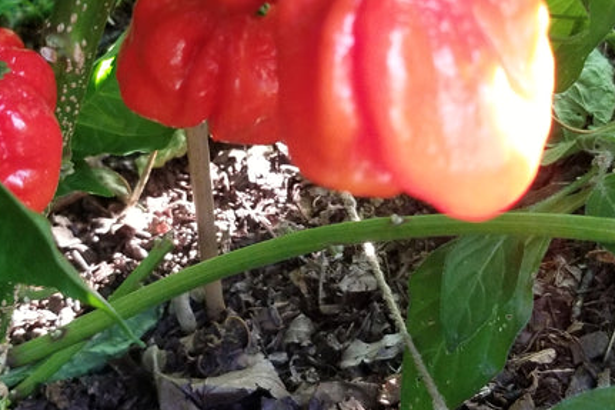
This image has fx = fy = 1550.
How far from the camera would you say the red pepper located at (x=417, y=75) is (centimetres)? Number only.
23.5

